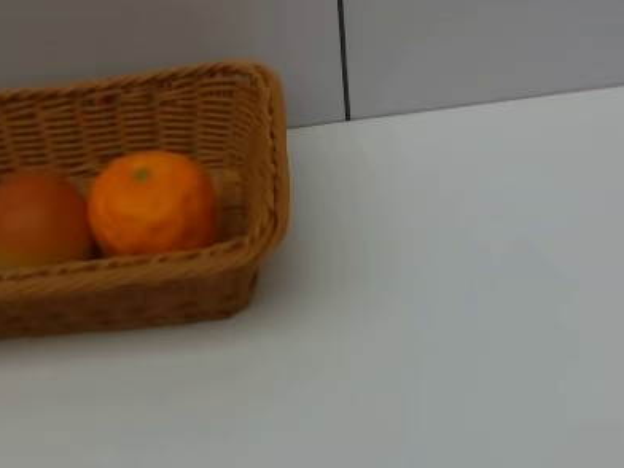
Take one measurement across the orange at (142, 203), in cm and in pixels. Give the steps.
Real size ≈ 7.4 cm
Edges: (90, 209), (215, 195)
Size in the image = √((215 - 90)² + (209 - 195)²) = 126 px
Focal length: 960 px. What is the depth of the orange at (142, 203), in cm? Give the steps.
Distance = focal length × real size / size in the image = 960 × 7.4 / 126 = 56.4 cm
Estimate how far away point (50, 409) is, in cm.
52.9
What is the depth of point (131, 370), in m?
0.543
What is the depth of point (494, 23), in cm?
64.4
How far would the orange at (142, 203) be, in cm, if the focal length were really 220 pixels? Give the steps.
Distance = focal length × real size / size in the image = 220 × 7.4 / 126 = 12.9 cm
